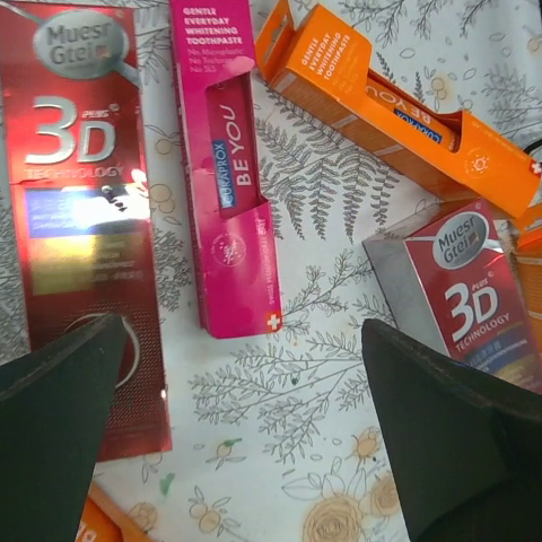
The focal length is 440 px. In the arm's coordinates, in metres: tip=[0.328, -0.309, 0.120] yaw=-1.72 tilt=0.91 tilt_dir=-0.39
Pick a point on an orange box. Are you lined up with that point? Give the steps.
Orange box: at (315, 64)
Going straight down, the gripper lands at: (204, 312)
Error right in the picture ≈ 0.053 m
Error up in the picture ≈ 0.120 m
Picture right, in the arm's axes = (cos(yaw), sin(yaw)) = (cos(-1.72), sin(-1.72)) = (-0.149, -0.989)
Picture up, in the arm's axes = (-sin(yaw), cos(yaw)) = (0.989, -0.149)
Move = error right × picture right + error up × picture up = 0.053 × (-0.149, -0.989) + 0.120 × (0.989, -0.149) = (0.111, -0.070) m
Target = tip + move = (0.328, -0.309) + (0.111, -0.070) = (0.439, -0.379) m
Length of the move = √(0.111² + (-0.070)²) = 0.131 m
Lined up (within 0.02 m)? 0.131 ≥ 0.02, so no
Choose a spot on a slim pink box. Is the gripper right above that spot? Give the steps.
Slim pink box: at (233, 228)
Going straight down, the gripper lands at: (204, 312)
Error right in the picture ≈ 0.013 m
Error up in the picture ≈ 0.039 m
Picture right, in the arm's axes = (cos(yaw), sin(yaw)) = (cos(-1.72), sin(-1.72)) = (-0.149, -0.989)
Picture up, in the arm's axes = (-sin(yaw), cos(yaw)) = (0.989, -0.149)
Move = error right × picture right + error up × picture up = 0.013 × (-0.149, -0.989) + 0.039 × (0.989, -0.149) = (0.037, -0.019) m
Target = tip + move = (0.328, -0.309) + (0.037, -0.019) = (0.365, -0.328) m
Length of the move = √(0.037² + (-0.019)²) = 0.042 m
Lined up (within 0.02 m)? 0.042 ≥ 0.02, so no
